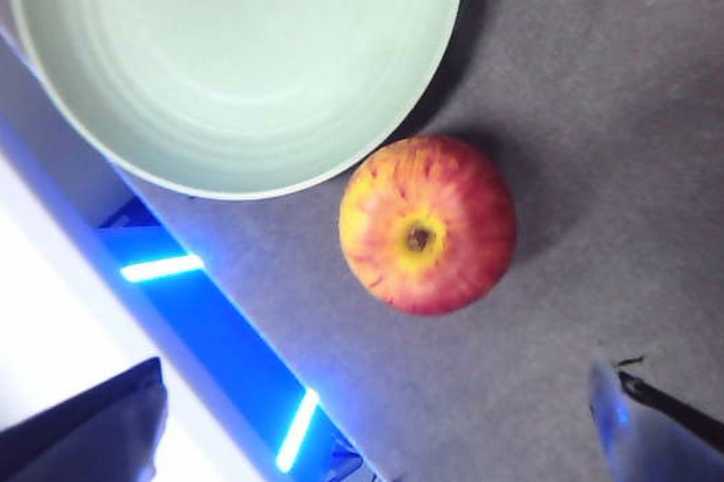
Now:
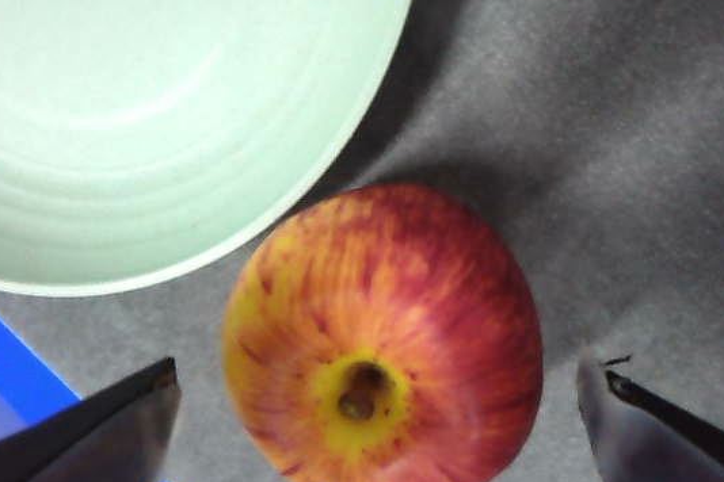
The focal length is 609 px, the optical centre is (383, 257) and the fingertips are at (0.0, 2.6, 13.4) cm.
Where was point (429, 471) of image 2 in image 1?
[453, 276]
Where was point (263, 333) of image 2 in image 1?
[371, 197]
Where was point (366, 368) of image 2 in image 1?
[420, 229]
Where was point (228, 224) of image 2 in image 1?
[330, 161]
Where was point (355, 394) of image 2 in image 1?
[415, 239]
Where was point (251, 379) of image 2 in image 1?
[362, 225]
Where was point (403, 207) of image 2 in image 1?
[444, 140]
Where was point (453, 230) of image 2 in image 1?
[471, 150]
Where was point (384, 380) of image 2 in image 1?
[430, 233]
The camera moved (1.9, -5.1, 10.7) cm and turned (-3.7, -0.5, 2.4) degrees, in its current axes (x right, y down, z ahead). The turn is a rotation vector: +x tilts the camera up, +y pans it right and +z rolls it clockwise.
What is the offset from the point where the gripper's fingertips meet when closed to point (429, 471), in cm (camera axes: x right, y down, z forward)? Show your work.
Match in image 1: (453, 276)
Lens distortion: small
Without the rotation = (453, 276) rotated by (3.7, 0.5, -2.4) degrees = (458, 234)
Parallax in y = 234 - 471 = -237 px
Pixels from centre = 234 - 257 = -23 px
Depth = (focal length · move down - pixels from centre · move ahead) / parallax = (609 · (-5.1) - (-23) · 10.7) / (-237) = (-3105.9 - (-246.1)) / (-237) = -2859.8 / (-237) = 12.1 cm
Right of the camera = (x - centre x) · depth / focal length = (429 - 383) · 12.1 / 609 = 0.9 cm
Down from the camera = (y - centre y) · depth / focal length = (471 - 257) · 12.1 / 609 = 4.3 cm
From the fingertips = (right, down, depth) - fingertips = (0.9, 4.3, 12.1) - (0.0, 2.6, 13.4) = (0.9, 1.7, -1.3) cm
Is that point where the fingertips would close? maybe
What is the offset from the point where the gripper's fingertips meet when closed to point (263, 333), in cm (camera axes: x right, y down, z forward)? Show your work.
Match in image 1: (371, 197)
Lens distortion: small
Without the rotation = (371, 197) rotated by (3.7, 0.5, -2.4) degrees = (373, 157)
Parallax in y = 157 - 333 = -176 px
Pixels from centre = 157 - 257 = -100 px
Depth = (focal length · move down - pixels from centre · move ahead) / parallax = (609 · (-5.1) - (-100) · 10.7) / (-176) = (-3105.9 - (-1070)) / (-176) = -2035.9 / (-176) = 11.6 cm
Right of the camera = (x - centre x) · depth / focal length = (263 - 383) · 11.6 / 609 = -2.3 cm
Down from the camera = (y - centre y) · depth / focal length = (333 - 257) · 11.6 / 609 = 1.4 cm
From the fingertips = (right, down, depth) - fingertips = (-2.3, 1.4, 11.6) - (0.0, 2.6, 13.4) = (-2.3, -1.2, -1.8) cm
Is that point where the fingertips would close? maybe
